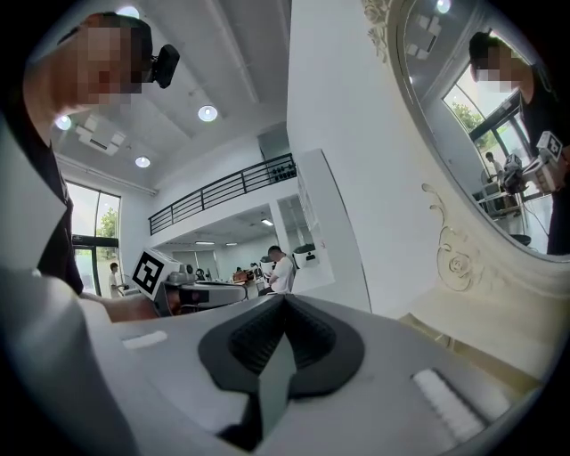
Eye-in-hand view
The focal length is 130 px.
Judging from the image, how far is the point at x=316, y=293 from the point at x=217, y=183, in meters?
Estimated: 4.288 meters.
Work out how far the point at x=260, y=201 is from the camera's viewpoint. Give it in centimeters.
Estimated at 349.9 centimeters.
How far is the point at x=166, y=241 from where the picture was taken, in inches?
The depth is 160.5 inches.
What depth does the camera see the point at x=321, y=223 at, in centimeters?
Close to 104.9 centimeters.
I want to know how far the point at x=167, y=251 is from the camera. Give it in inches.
198.0 inches.
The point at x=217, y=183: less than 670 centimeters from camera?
yes
